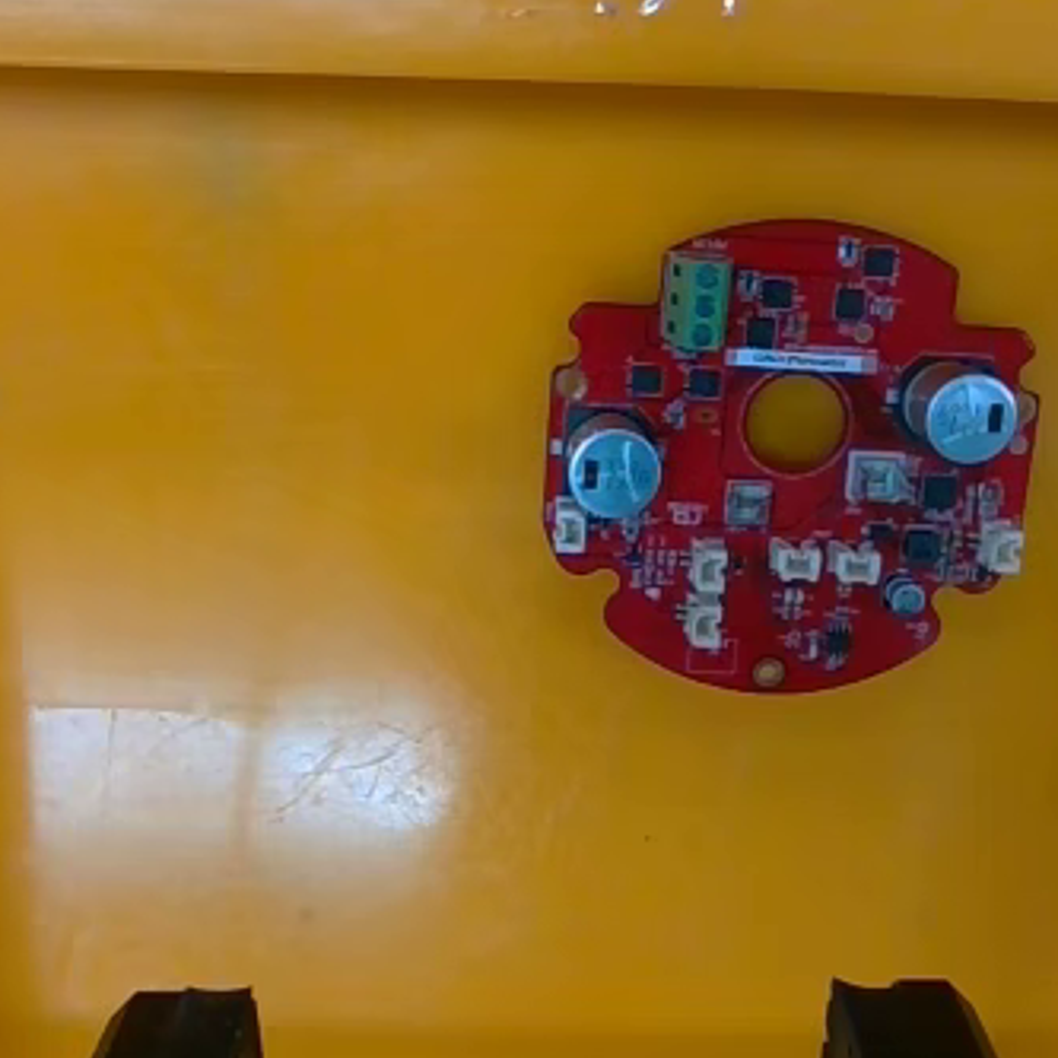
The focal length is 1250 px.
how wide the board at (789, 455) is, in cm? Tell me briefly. To fit around the board at (789, 455), the fingers should spread 9.0 centimetres.
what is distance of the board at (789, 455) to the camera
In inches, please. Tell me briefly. The camera sees the board at (789, 455) at a depth of 9.2 inches.
